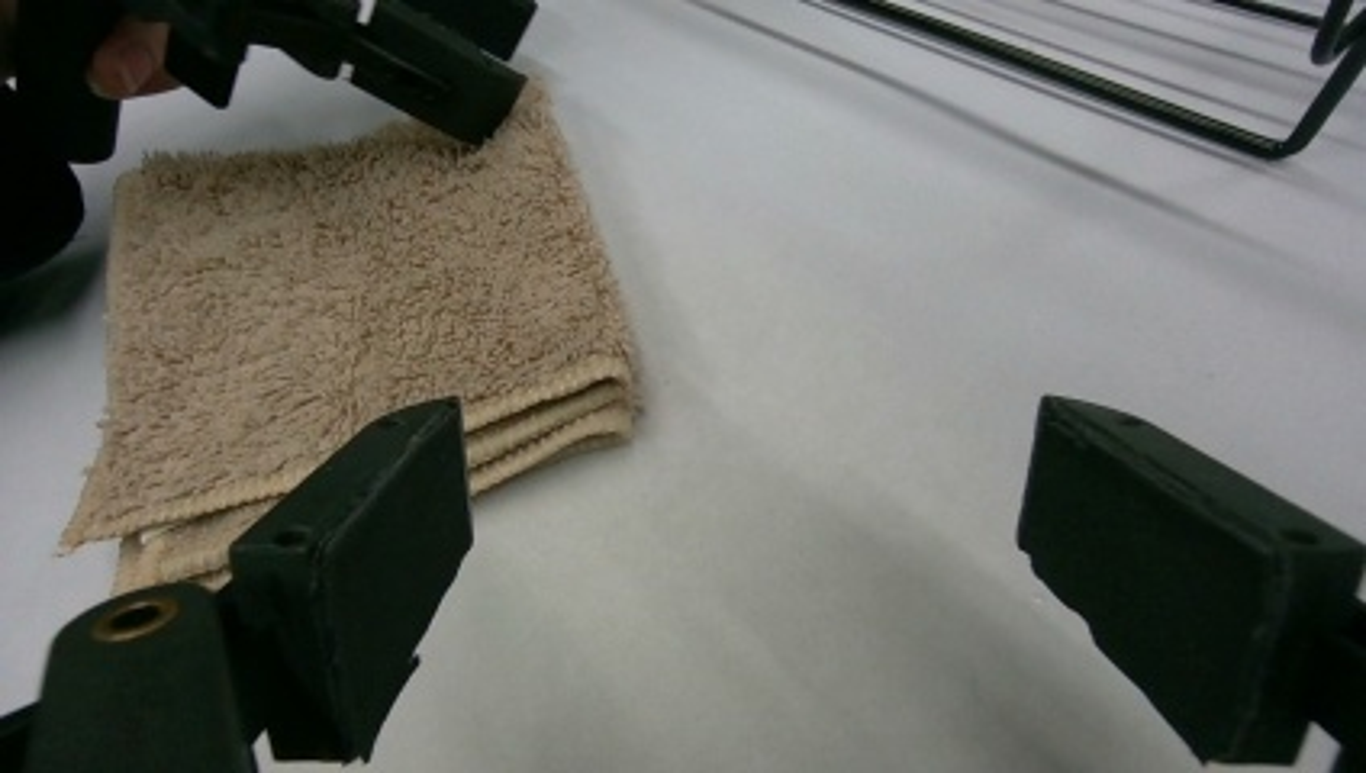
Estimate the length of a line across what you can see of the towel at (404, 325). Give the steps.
Real size: about 12.9 cm
Endpoints: (107, 384), (613, 285)
Size in pixels = sqrt((613 - 107)^2 + (384 - 285)^2) = 516 px
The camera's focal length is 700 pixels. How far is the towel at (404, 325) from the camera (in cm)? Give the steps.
Depth = focal length * real size / size in pixels = 700 * 12.9 / 516 = 17.5 cm
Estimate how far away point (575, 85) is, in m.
0.236
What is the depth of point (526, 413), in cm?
15.2
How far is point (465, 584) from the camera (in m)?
0.147
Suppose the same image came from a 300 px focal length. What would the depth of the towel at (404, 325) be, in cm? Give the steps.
Depth = focal length * real size / size in pixels = 300 * 12.9 / 516 = 7.5 cm
